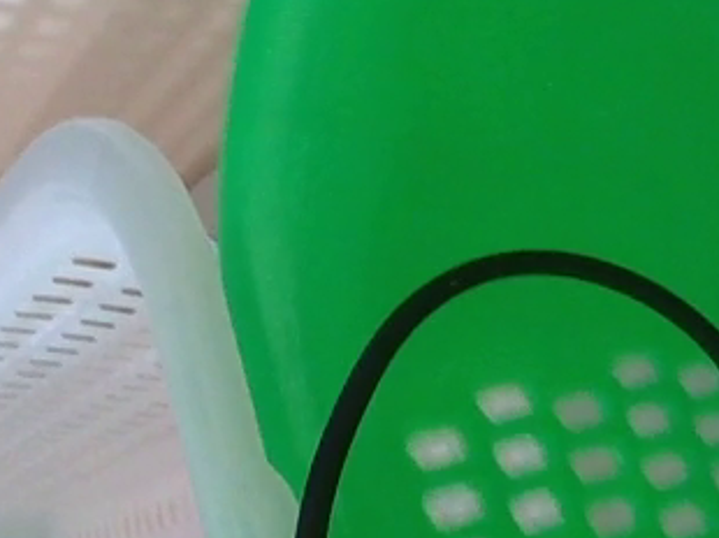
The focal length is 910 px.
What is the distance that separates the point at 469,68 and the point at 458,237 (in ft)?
0.070

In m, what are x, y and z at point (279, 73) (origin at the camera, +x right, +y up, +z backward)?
(-0.010, 0.023, -0.108)

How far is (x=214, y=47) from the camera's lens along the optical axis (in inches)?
10.18

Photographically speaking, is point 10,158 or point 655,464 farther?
point 10,158

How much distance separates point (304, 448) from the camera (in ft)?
0.354

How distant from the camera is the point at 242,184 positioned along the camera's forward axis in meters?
0.112

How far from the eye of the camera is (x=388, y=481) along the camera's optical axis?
10.8 cm

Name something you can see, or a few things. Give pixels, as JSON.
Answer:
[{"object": "black cable", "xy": [557, 260]}]

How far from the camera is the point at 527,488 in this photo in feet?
0.393

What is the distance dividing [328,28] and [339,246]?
0.026m

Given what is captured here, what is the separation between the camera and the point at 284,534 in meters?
0.102

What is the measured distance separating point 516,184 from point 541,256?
0.40 inches

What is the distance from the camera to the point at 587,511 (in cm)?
12.3

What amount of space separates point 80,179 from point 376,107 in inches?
1.83

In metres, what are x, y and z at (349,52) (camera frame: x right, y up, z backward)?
(-0.001, 0.025, -0.105)

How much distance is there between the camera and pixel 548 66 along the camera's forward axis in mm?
115

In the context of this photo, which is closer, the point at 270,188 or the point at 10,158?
the point at 270,188

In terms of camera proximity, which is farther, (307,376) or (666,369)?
(666,369)
